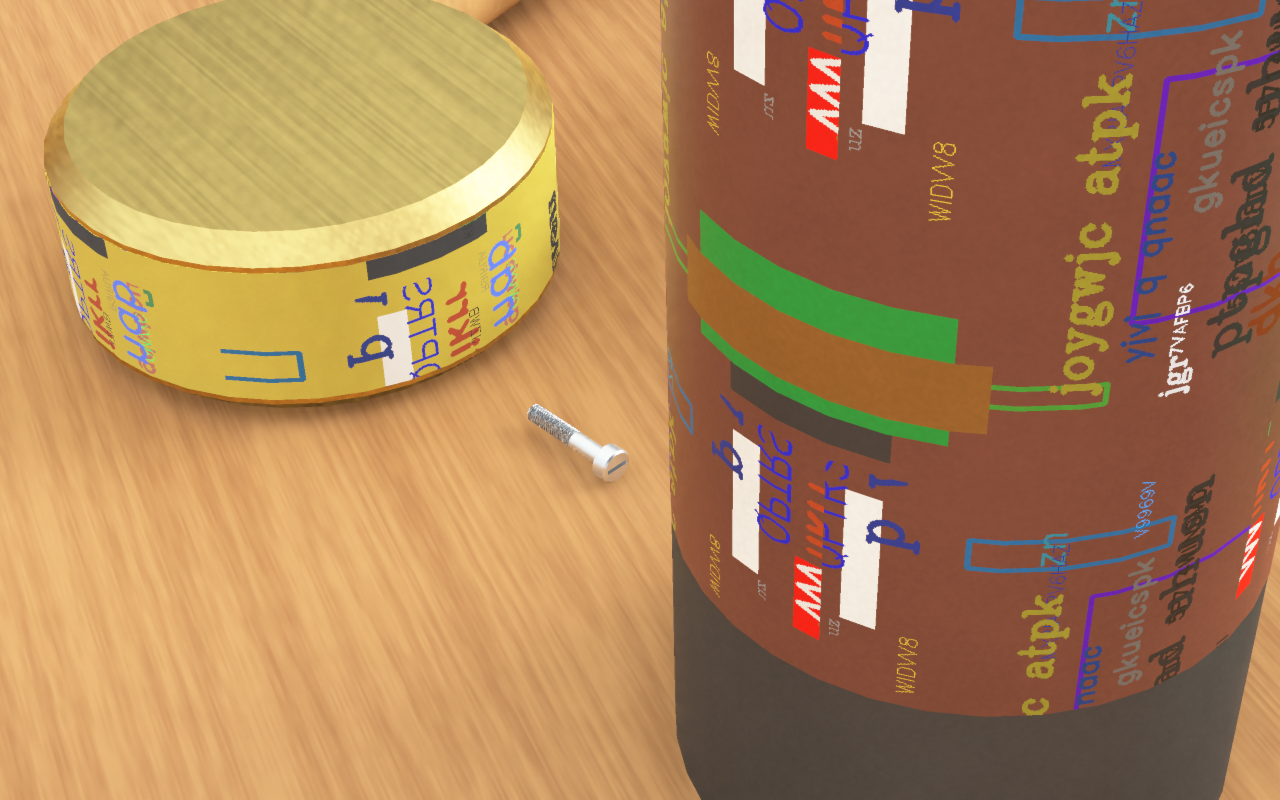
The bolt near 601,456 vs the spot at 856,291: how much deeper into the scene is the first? 122 mm.
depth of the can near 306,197 349 mm.
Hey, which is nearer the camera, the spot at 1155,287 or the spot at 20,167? The spot at 1155,287.
